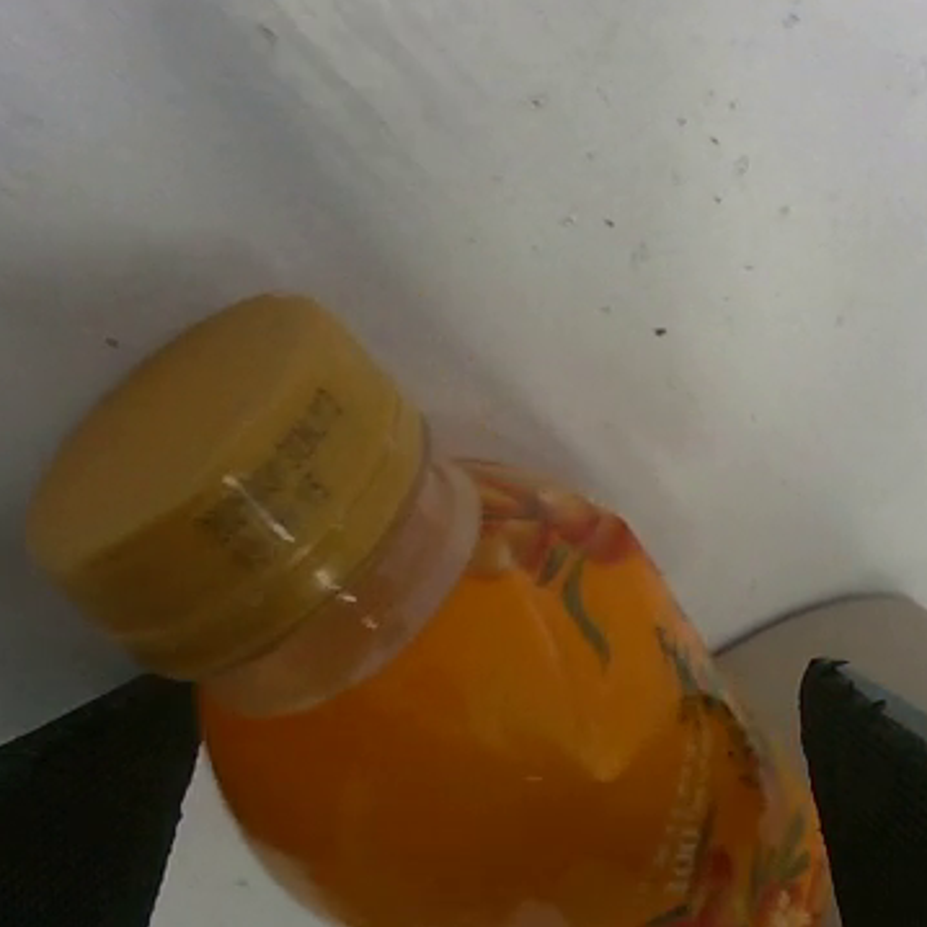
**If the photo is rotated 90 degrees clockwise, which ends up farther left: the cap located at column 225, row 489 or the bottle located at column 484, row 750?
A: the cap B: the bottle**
B

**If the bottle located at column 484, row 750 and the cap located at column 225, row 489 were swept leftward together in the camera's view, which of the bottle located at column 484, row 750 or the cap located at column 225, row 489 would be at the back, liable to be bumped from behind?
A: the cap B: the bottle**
B

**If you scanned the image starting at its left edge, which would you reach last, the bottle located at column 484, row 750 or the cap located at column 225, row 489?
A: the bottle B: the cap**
A

